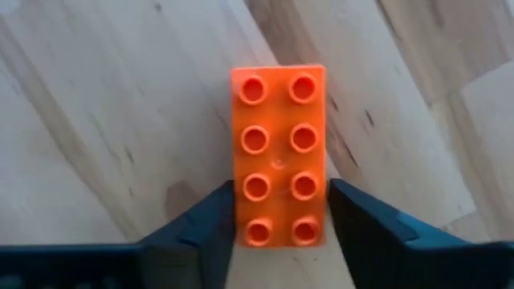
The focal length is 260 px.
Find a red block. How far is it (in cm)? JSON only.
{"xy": [279, 152], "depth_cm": 8.8}
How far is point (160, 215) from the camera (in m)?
0.115
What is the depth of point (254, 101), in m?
0.085
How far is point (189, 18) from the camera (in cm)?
10.5
